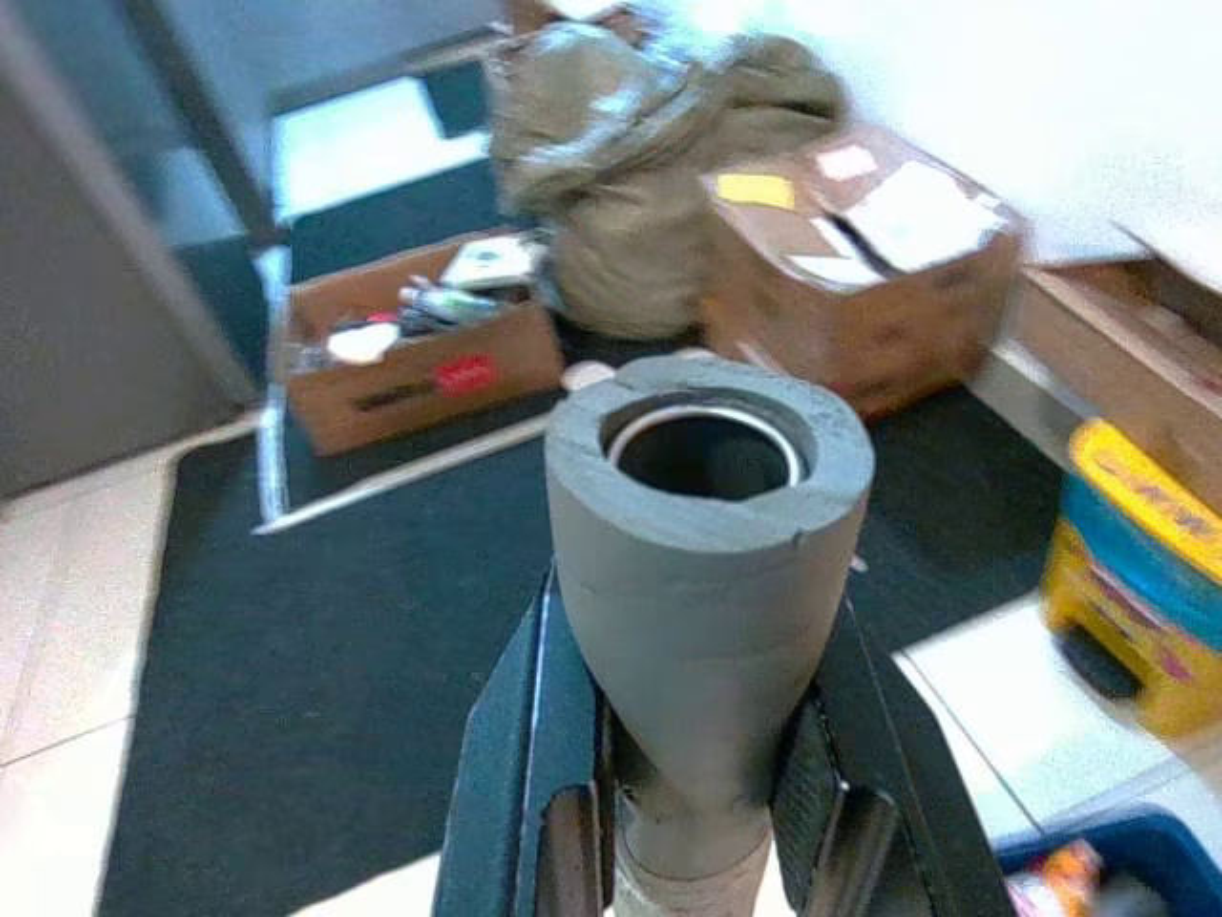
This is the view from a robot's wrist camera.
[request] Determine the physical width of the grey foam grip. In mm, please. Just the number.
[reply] 24
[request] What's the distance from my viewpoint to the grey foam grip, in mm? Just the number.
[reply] 61
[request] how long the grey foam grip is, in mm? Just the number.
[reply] 44
